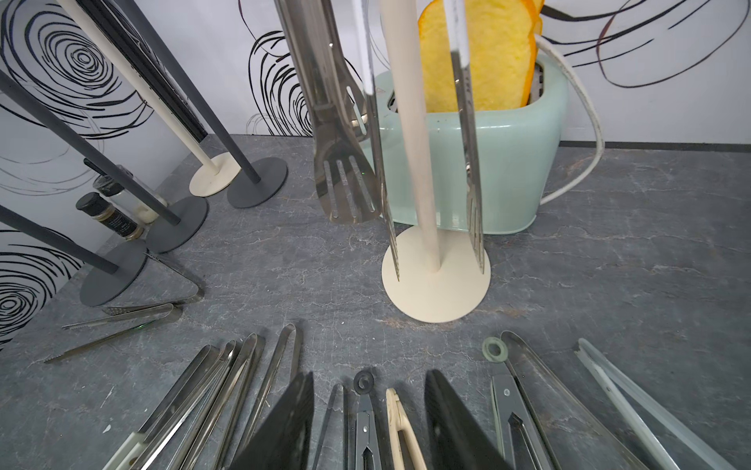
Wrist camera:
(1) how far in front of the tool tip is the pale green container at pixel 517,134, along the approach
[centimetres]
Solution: It's 19 cm.
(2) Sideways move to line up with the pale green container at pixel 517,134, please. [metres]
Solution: That's 0.13 m to the right.
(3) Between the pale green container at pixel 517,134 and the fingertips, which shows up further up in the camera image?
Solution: The pale green container at pixel 517,134 is further up in the camera image.
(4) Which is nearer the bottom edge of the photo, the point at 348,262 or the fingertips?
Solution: The fingertips are nearer the bottom of the photo than the point at 348,262.
